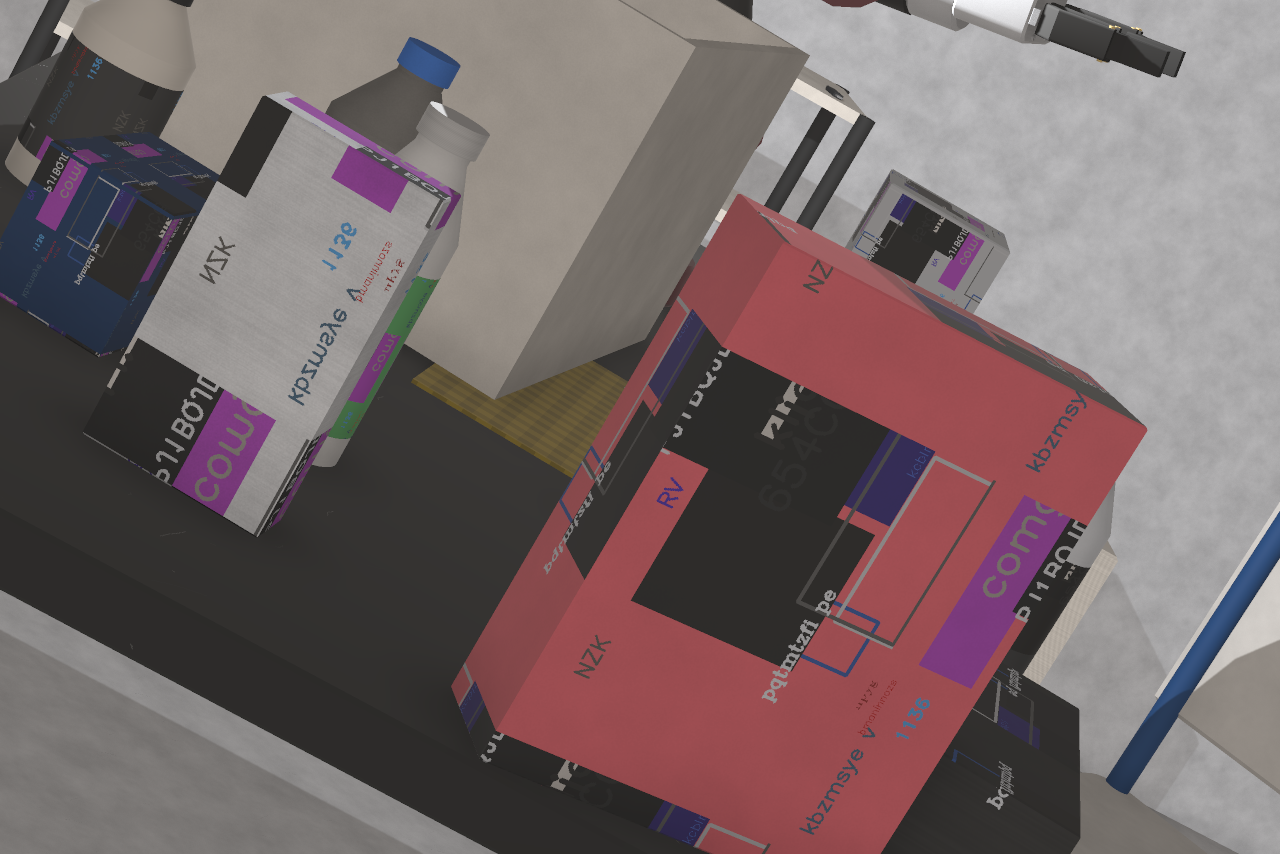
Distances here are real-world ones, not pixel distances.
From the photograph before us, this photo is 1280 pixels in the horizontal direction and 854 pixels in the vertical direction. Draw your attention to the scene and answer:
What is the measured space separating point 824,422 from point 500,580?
0.893ft

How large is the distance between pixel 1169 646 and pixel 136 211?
3862 mm

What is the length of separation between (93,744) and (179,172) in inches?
67.63

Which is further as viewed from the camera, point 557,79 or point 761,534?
point 557,79

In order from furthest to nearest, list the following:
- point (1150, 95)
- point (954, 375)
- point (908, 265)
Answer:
1. point (1150, 95)
2. point (908, 265)
3. point (954, 375)

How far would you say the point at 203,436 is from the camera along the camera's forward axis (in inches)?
44.16

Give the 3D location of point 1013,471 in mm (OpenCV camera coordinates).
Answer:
(139, 17, 1043)

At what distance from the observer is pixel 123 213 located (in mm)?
1217

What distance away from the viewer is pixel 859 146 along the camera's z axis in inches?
131.22

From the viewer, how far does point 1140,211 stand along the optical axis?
465.3 cm

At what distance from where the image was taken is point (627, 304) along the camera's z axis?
1.75 m

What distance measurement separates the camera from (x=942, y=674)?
3.506ft

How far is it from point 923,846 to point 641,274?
2.252ft

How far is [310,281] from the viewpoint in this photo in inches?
43.50

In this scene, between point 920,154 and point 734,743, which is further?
point 920,154

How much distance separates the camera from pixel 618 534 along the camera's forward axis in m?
1.01

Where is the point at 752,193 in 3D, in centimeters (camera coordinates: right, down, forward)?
(18.4, -38.3, 460.0)
